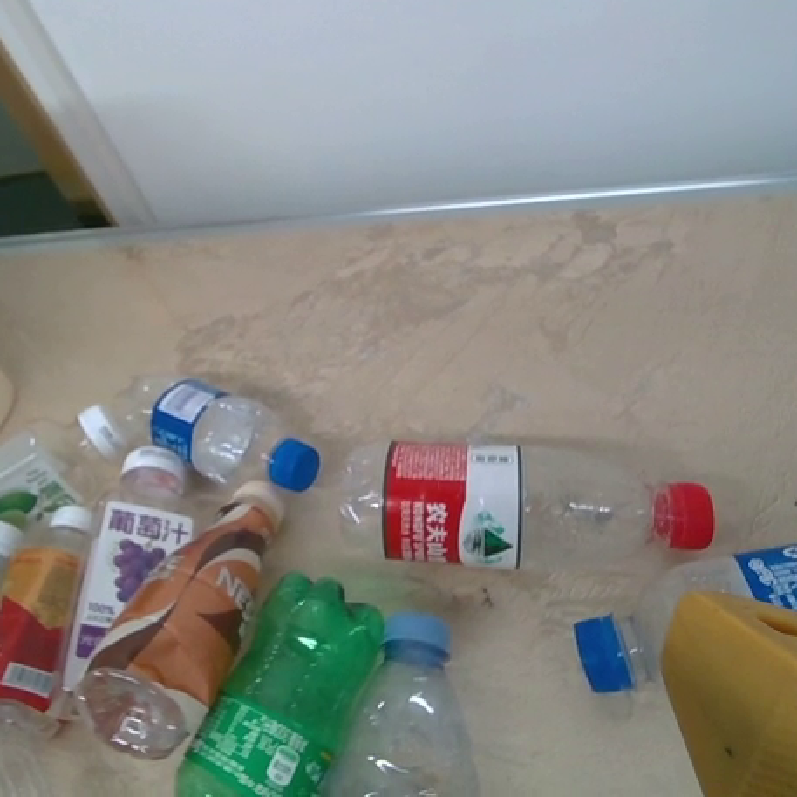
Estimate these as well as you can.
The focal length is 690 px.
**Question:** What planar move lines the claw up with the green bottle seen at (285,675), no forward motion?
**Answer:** 0.6 in to the left; 7.3 in down

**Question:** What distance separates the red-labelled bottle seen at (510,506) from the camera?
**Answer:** 12.7 in

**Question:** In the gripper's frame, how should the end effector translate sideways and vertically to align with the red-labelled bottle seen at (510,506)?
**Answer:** 3.5 in to the right; 5.0 in down

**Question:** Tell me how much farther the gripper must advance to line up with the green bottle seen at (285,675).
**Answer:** 5.7 in

